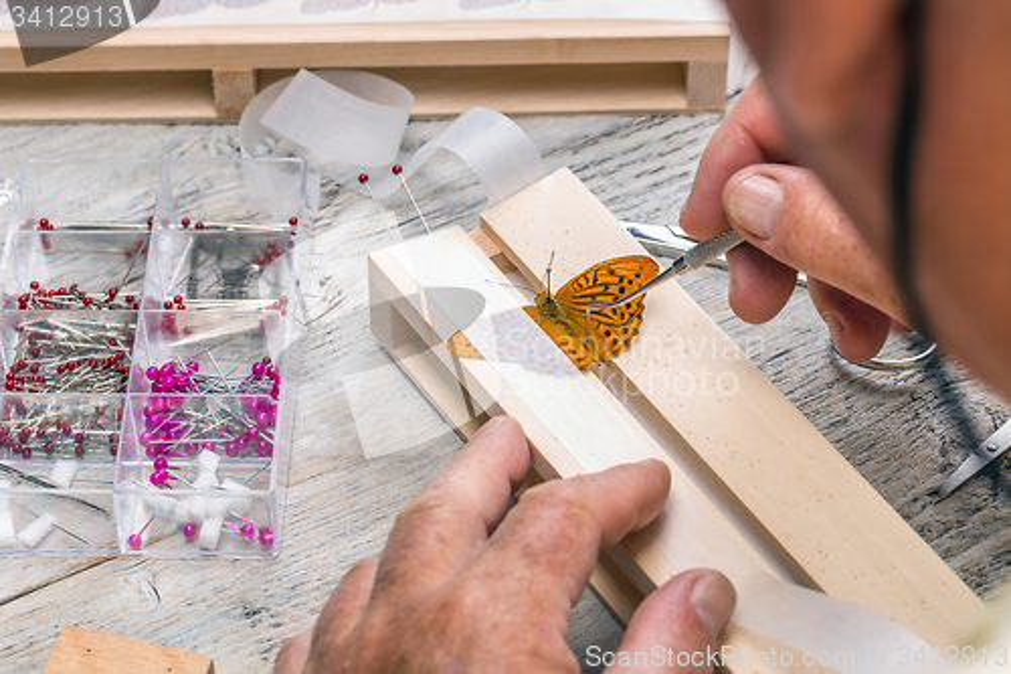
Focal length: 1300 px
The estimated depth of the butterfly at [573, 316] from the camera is 43.1 cm.
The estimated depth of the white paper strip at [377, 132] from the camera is 51.0 cm.
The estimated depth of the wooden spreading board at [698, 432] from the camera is 40.8 cm.
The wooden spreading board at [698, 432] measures 8.3 cm across.
